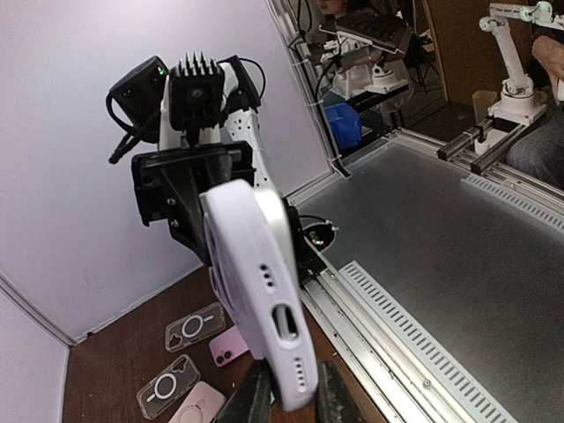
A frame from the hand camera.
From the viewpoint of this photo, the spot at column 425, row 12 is 2.218 meters away.
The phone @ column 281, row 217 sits 0.077 meters from the camera.
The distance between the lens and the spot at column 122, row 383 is 0.528 meters.
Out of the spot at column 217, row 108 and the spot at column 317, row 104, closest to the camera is the spot at column 217, row 108.
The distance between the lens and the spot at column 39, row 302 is 0.650 meters.
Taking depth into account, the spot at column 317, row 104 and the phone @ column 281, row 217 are 0.716 meters apart.
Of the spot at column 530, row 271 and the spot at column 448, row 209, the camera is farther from the spot at column 448, row 209.
